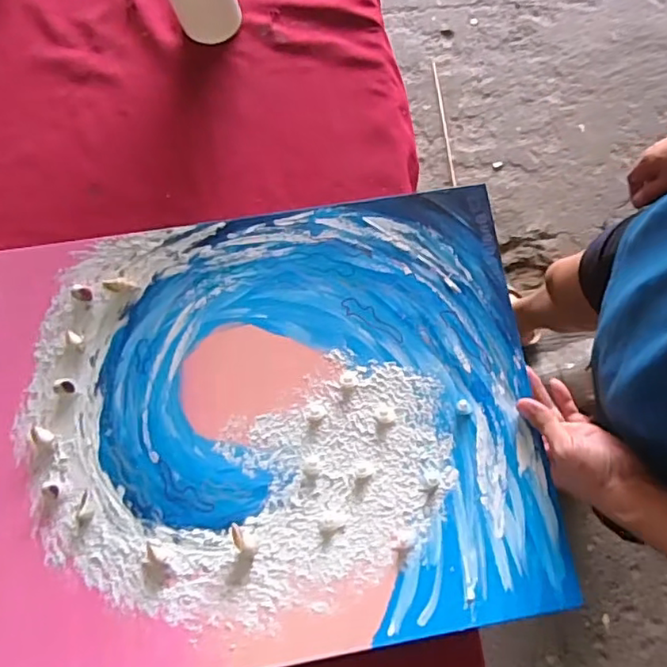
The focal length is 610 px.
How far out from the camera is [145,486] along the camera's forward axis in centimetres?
58.2

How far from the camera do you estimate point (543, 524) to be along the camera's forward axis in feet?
1.746

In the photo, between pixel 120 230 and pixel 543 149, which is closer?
pixel 120 230

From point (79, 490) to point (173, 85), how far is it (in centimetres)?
43.1

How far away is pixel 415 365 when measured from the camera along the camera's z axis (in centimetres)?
58.0

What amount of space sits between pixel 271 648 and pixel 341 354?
247 mm

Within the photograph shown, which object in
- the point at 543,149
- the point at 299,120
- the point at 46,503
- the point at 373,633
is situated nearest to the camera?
the point at 373,633

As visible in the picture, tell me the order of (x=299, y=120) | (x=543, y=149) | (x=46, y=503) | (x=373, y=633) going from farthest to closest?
(x=543, y=149) → (x=299, y=120) → (x=46, y=503) → (x=373, y=633)

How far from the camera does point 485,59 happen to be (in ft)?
5.026

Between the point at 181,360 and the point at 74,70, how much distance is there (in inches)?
14.60

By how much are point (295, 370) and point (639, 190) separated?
0.429 meters

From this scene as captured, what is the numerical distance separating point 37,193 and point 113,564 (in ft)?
1.234

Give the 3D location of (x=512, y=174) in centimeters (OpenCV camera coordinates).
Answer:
(45.1, -39.9, 144.4)

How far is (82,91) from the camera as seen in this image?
0.696m

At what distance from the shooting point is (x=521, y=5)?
1.555 metres

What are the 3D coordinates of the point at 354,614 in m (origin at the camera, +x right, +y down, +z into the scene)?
(0.021, 0.229, 0.529)

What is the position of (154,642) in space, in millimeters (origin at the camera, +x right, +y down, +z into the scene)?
(-140, 246, 545)

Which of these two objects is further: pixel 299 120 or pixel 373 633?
pixel 299 120

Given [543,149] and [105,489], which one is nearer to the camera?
[105,489]

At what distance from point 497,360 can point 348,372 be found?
0.143 metres

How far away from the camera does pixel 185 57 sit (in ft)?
2.280

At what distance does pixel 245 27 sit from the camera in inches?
27.35

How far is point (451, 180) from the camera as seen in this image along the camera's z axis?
1474 mm
